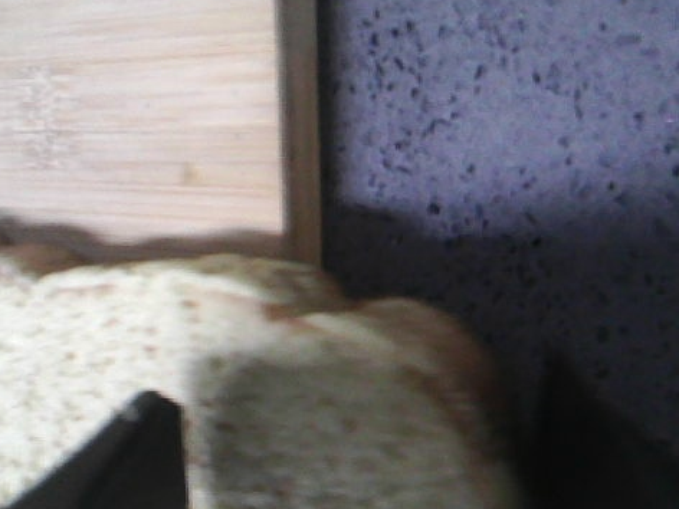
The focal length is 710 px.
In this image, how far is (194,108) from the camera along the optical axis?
144 mm

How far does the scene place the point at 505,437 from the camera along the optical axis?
10.9cm

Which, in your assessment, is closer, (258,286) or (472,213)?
(258,286)

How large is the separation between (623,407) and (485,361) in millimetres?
36

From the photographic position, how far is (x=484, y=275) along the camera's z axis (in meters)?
0.14

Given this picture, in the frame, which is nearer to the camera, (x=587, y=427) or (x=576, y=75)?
(x=587, y=427)

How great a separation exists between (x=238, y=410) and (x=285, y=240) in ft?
0.12

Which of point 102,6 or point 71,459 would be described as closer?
point 71,459

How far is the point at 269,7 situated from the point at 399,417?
0.08 metres

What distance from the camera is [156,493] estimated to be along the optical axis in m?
0.10

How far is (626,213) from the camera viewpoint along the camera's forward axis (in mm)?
128

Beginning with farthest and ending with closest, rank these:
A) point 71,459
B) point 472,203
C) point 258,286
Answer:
1. point 472,203
2. point 258,286
3. point 71,459

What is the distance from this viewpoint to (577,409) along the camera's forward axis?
0.328ft

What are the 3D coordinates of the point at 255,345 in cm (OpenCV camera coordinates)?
(-1.4, 1.5, 11.7)

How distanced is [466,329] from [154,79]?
82 mm

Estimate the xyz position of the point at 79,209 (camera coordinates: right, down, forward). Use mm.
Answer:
(-59, -10, 163)

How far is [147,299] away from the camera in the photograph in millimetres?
128

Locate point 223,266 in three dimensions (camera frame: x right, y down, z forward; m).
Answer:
(-0.020, 0.002, 0.124)

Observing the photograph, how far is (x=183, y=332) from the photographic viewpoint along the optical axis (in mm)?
124

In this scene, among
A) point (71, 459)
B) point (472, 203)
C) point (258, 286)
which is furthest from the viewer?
point (472, 203)

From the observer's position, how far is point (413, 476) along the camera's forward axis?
11.2 cm

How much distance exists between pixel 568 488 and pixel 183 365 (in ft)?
0.21

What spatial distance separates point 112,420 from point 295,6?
83mm
